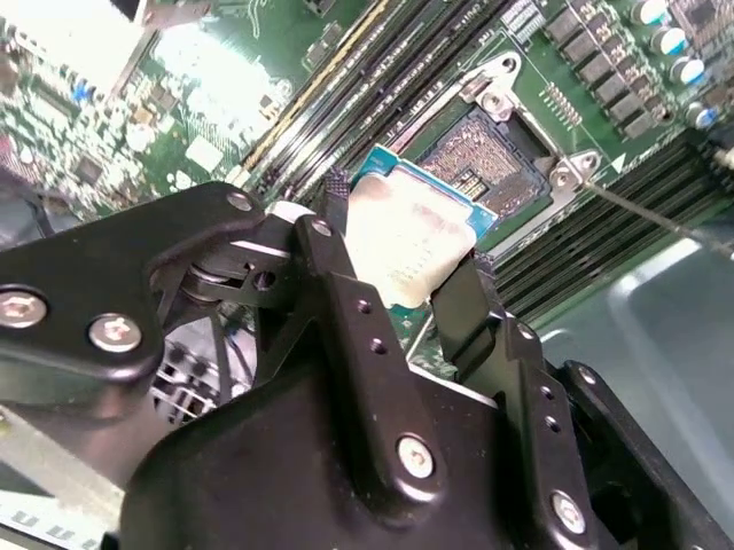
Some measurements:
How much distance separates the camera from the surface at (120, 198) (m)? Approximately 0.218 m.
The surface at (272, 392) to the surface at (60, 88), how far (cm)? Approximately 19.2 cm.
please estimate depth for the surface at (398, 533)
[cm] Depth: 5.8 cm.
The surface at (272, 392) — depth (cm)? The depth is 6.9 cm.
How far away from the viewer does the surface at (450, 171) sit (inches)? I'd estimate 7.7 in.
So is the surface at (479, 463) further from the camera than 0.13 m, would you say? No.
